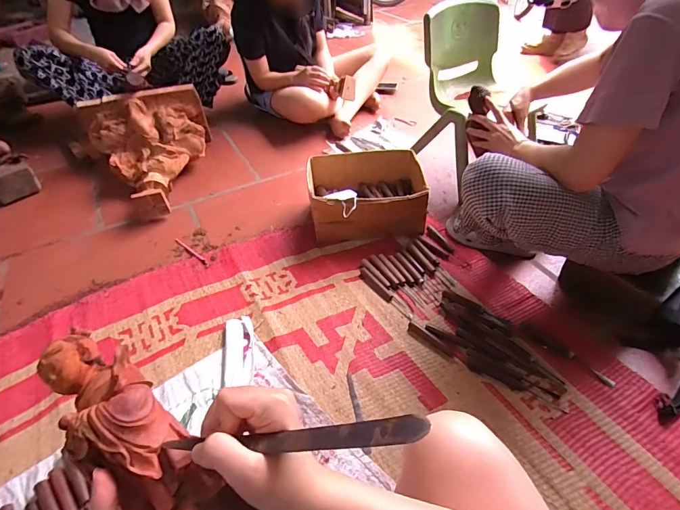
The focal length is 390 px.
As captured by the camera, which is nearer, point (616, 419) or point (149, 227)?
point (616, 419)

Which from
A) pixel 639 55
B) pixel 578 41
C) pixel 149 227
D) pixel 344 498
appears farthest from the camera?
pixel 578 41

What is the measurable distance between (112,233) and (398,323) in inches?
35.90

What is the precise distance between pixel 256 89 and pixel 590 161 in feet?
4.763

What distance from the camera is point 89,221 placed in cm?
127.3

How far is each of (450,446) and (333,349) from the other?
1.759 ft

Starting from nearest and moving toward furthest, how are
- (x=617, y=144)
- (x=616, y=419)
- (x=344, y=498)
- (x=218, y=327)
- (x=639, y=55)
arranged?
(x=344, y=498), (x=639, y=55), (x=617, y=144), (x=616, y=419), (x=218, y=327)

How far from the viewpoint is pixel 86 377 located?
0.336 meters

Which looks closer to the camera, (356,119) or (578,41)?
(356,119)

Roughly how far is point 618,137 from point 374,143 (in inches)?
39.83

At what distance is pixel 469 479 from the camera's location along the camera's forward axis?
333 mm

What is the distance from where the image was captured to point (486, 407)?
2.458ft

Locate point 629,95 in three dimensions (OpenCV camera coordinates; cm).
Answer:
(46.6, -25.6, 60.1)

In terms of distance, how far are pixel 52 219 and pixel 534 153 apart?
1.411 m

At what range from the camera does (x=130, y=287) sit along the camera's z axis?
1.057 m

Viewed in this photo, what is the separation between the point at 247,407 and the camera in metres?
0.277

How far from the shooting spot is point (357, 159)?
3.993 feet

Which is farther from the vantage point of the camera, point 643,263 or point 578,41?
point 578,41

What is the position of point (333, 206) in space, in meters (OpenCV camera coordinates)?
(-0.014, -0.127, 1.028)

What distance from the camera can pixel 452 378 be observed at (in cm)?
80.1

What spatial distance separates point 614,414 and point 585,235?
35.5 centimetres

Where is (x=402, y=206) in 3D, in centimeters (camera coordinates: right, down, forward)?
(17.1, -13.0, 104.3)

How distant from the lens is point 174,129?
1411mm
